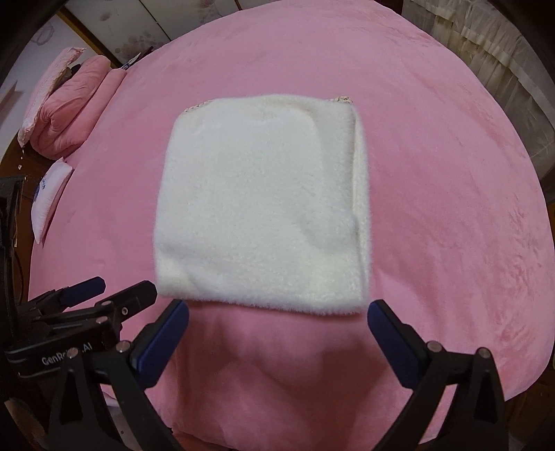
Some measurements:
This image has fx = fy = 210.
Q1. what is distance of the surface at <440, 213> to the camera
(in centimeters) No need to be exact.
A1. 25 cm.

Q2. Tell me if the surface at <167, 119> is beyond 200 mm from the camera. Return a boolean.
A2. True

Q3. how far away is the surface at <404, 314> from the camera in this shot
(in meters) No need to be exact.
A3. 0.23 m.

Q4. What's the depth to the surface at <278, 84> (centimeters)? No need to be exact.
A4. 38 cm.

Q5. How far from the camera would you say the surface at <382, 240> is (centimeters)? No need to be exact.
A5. 26 cm.

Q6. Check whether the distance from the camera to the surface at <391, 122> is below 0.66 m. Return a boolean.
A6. True

